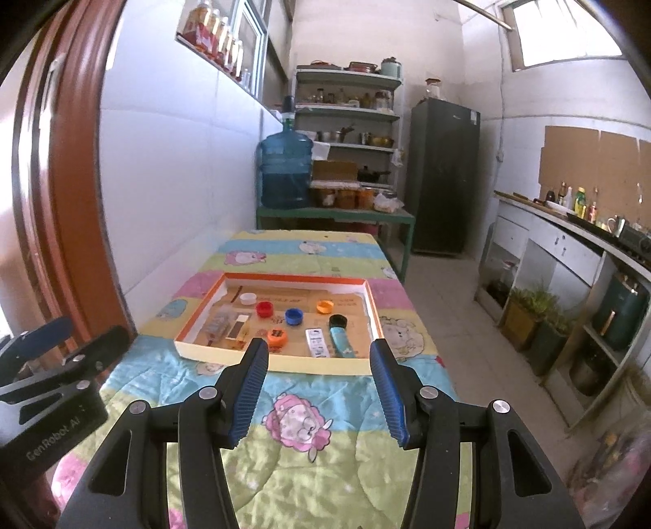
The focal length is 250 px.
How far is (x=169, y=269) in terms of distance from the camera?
0.464 meters

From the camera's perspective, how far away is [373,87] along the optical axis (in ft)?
6.442

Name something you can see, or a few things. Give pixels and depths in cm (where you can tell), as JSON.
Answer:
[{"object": "counter", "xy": [569, 228]}, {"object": "shallow orange-rimmed box tray", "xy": [276, 363], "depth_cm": 31.3}]

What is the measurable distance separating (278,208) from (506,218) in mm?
1314

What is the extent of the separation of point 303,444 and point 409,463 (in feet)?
0.384

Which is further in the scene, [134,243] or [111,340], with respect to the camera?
[134,243]

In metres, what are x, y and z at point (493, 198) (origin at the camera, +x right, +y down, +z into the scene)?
(1.588, -0.742, 1.838)

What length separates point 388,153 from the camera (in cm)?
222.1

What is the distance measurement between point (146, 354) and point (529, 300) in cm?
156.8

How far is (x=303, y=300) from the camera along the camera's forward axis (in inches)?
18.92

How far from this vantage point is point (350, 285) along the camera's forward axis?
512 mm

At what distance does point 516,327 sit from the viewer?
1044 mm

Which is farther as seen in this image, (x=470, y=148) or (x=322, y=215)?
(x=470, y=148)

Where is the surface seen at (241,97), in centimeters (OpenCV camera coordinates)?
(-30.9, -70.4, 75.0)

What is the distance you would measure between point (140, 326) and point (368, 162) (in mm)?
2421

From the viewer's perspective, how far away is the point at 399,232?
2544 mm

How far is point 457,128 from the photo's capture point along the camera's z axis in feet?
5.467

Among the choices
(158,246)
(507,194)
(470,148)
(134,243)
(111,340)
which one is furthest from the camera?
(470,148)
